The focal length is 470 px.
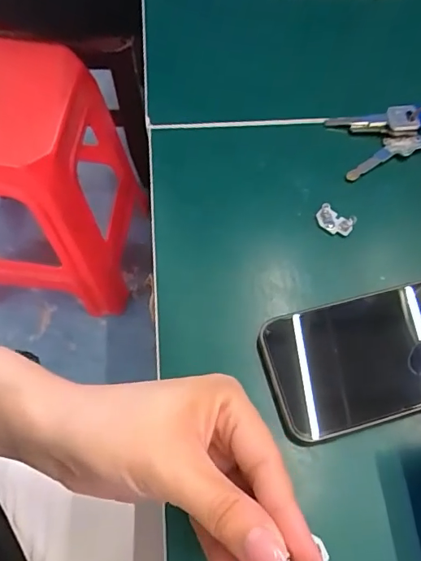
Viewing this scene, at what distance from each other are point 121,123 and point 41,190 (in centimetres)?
37.6

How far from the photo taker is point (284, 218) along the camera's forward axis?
422mm

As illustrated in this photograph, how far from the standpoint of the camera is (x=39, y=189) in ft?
2.54

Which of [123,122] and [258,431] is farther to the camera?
[123,122]

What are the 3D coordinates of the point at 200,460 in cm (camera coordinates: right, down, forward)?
(-0.4, 7.2, 18.4)

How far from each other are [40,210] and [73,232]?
0.201ft

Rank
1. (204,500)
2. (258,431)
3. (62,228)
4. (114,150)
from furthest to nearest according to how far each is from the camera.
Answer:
(114,150) → (62,228) → (258,431) → (204,500)

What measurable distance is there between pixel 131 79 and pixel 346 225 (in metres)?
0.76

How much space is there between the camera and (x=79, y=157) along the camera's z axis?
43.14 inches

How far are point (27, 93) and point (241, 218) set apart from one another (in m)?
0.61

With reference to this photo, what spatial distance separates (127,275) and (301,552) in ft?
3.34

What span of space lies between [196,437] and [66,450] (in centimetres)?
5.3

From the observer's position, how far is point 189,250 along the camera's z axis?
480mm

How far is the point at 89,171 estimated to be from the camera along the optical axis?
1.20 meters

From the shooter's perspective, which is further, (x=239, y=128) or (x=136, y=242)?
(x=136, y=242)

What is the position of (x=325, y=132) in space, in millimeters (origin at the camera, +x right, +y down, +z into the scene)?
(93, -118, 380)

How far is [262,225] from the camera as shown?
1.428ft

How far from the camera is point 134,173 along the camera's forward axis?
1110 millimetres

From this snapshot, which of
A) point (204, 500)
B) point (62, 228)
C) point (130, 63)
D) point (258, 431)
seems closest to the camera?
point (204, 500)

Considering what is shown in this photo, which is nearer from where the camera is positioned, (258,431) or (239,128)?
(258,431)

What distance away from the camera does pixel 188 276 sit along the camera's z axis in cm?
49.5

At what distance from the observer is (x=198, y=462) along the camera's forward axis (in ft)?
0.60

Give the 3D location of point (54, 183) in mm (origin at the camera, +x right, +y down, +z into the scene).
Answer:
(-241, -149, 765)
